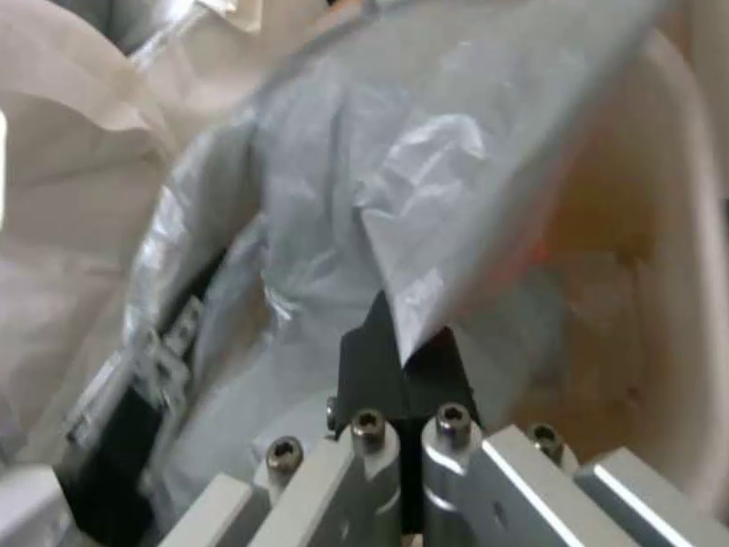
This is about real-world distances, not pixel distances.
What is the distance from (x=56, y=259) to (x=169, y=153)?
0.12 metres

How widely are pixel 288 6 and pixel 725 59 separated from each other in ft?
1.96

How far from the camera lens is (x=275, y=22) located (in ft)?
2.05

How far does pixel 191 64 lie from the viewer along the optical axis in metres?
0.54

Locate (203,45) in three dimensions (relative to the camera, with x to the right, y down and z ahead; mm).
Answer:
(-210, -223, 552)

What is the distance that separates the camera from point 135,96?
395mm

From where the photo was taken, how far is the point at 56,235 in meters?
0.39

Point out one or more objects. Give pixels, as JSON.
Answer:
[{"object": "garbage bag", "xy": [394, 158]}, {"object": "cream trash can", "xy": [693, 291]}]

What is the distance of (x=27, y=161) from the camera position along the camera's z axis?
345mm

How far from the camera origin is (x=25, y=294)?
37.0 centimetres

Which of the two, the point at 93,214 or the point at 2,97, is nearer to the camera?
the point at 2,97

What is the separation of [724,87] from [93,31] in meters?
0.75

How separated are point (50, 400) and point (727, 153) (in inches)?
33.98

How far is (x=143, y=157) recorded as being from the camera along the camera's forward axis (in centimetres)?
41.3

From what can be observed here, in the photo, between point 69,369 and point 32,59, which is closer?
point 32,59

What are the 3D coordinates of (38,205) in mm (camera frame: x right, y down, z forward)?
(-289, -45, 371)

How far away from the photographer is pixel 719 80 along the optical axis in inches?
22.32

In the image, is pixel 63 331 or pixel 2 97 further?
pixel 63 331
